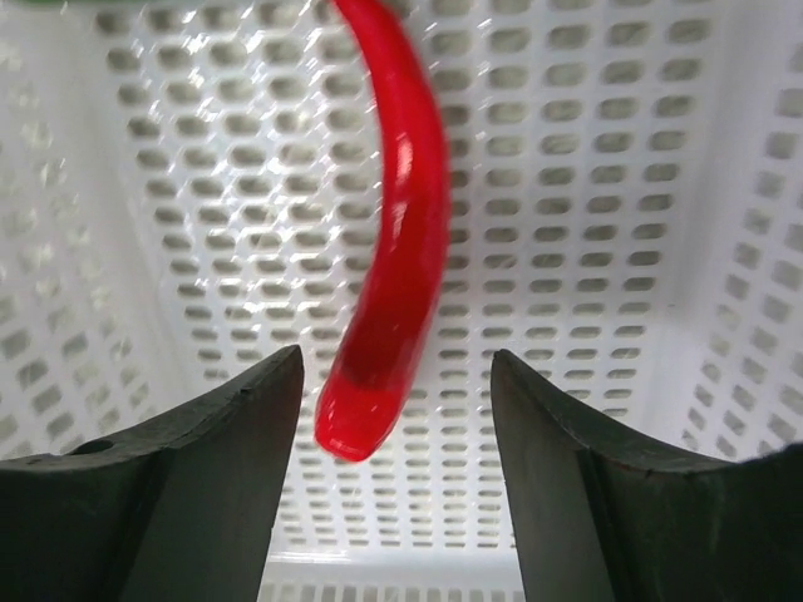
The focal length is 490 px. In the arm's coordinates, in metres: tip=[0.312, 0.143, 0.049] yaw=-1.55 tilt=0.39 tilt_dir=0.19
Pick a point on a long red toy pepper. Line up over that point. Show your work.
Long red toy pepper: pixel (408, 213)
Going straight down, the gripper lands at: (395, 349)
Error right in the picture ~ 0.004 m
Error up in the picture ~ 0.041 m
Picture right, in the arm's axes = (cos(yaw), sin(yaw)) = (cos(-1.55), sin(-1.55)) = (0.021, -1.000)
Picture up, in the arm's axes = (-sin(yaw), cos(yaw)) = (1.000, 0.021)
Move = error right * picture right + error up * picture up = 0.004 * (0.021, -1.000) + 0.041 * (1.000, 0.021) = (0.041, -0.003) m
Target = tip + move = (0.312, 0.143) + (0.041, -0.003) = (0.353, 0.140) m
Distance to move = sqrt(0.041**2 + (-0.003)**2) = 0.041 m
Lined up already (within 0.02 m)? 0.041 >= 0.02, so no
